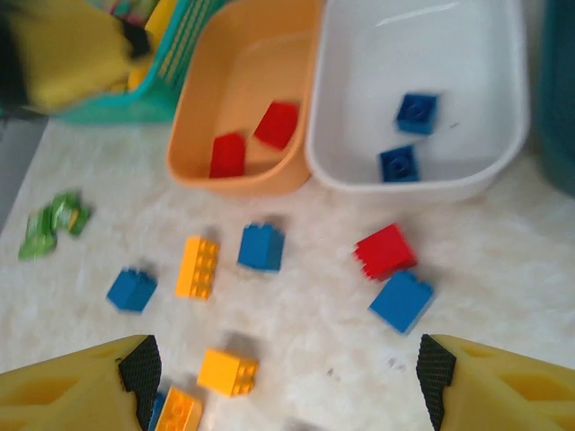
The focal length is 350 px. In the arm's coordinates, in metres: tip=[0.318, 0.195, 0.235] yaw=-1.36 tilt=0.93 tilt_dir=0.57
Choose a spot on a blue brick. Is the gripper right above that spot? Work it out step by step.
Blue brick: at (404, 300)
Going straight down, the gripper lands at: (410, 361)
Gap right in the image ≈ 0.006 m
Gap up in the image ≈ 0.043 m
Image right, in the arm's axes = (cos(yaw), sin(yaw)) = (cos(-1.36), sin(-1.36)) = (0.209, -0.978)
Image up, in the arm's axes = (-sin(yaw), cos(yaw)) = (0.978, 0.209)
Move = gap right × image right + gap up × image up = 0.006 × (0.209, -0.978) + 0.043 × (0.978, 0.209) = (0.043, 0.003) m
Goal = tip + move = (0.318, 0.195) + (0.043, 0.003) = (0.361, 0.198) m
Distance to move = √(0.043² + 0.003²) = 0.043 m
Lined up (within 0.02 m)? 0.043 ≥ 0.02, so no
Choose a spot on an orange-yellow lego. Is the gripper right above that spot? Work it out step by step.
Orange-yellow lego: at (226, 373)
Going straight down, the gripper lands at: (410, 361)
Gap right in the image ≈ -0.151 m
Gap up in the image ≈ -0.008 m
Image right, in the arm's axes = (cos(yaw), sin(yaw)) = (cos(-1.36), sin(-1.36)) = (0.209, -0.978)
Image up, in the arm's axes = (-sin(yaw), cos(yaw)) = (0.978, 0.209)
Move = gap right × image right + gap up × image up = -0.151 × (0.209, -0.978) + (-0.008) × (0.978, 0.209) = (-0.039, 0.146) m
Goal = tip + move = (0.318, 0.195) + (-0.039, 0.146) = (0.279, 0.341) m
Distance to move = √((-0.039)² + 0.146²) = 0.151 m
Lined up (within 0.02 m)? 0.151 ≥ 0.02, so no
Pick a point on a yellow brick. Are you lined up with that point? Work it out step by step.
Yellow brick: at (181, 415)
Going straight down, the gripper lands at: (410, 361)
Gap right in the image ≈ -0.207 m
Gap up in the image ≈ -0.045 m
Image right, in the arm's axes = (cos(yaw), sin(yaw)) = (cos(-1.36), sin(-1.36)) = (0.209, -0.978)
Image up, in the arm's axes = (-sin(yaw), cos(yaw)) = (0.978, 0.209)
Move = gap right × image right + gap up × image up = -0.207 × (0.209, -0.978) + (-0.045) × (0.978, 0.209) = (-0.087, 0.193) m
Goal = tip + move = (0.318, 0.195) + (-0.087, 0.193) = (0.231, 0.388) m
Distance to move = √((-0.087)² + 0.193²) = 0.212 m
Lined up (within 0.02 m)? 0.212 ≥ 0.02, so no
